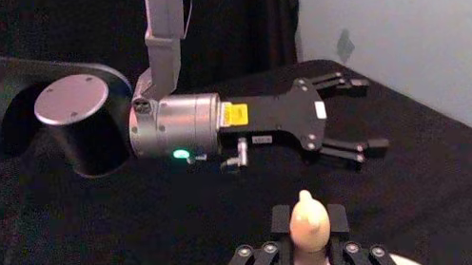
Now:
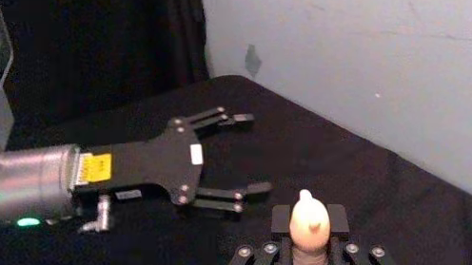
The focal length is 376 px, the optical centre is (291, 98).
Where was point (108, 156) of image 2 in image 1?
[245, 105]
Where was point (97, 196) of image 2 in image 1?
[237, 137]
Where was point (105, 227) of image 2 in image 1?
[244, 163]
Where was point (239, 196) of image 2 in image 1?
[360, 148]
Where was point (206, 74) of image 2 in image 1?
[295, 59]
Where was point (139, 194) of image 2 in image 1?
[270, 140]
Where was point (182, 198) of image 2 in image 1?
[310, 145]
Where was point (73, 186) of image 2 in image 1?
[218, 127]
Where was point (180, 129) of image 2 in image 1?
[304, 88]
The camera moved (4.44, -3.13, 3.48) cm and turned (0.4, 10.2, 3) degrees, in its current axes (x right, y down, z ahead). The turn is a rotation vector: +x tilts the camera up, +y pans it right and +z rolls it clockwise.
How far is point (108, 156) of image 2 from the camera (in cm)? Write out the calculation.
In image 1: (245, 105)
Lens distortion: small
Without the rotation = (245, 105) rotated by (-0.4, -10.2, -3) degrees = (175, 112)
Disparity in x = 175 - 108 = 67 px
Pixels from centre = 175 - 291 = -116 px
Depth = (focal length * move right - pixels from centre * move ahead) / disparity = (376 * 4.44 - (-116) * 3.48) / 67 = (1669.44 - (-403.68)) / 67 = 2073.12 / 67 = 30.9 cm
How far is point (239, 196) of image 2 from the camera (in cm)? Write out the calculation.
In image 1: (360, 148)
Lens distortion: small
Without the rotation = (360, 148) rotated by (-0.4, -10.2, -3) degrees = (295, 148)
Disparity in x = 295 - 239 = 56 px
Pixels from centre = 295 - 291 = 4 px
Depth = (focal length * move right - pixels from centre * move ahead) / disparity = (376 * 4.44 - 4 * 3.48) / 56 = (1669.44 - 13.92) / 56 = 1655.52 / 56 = 29.6 cm
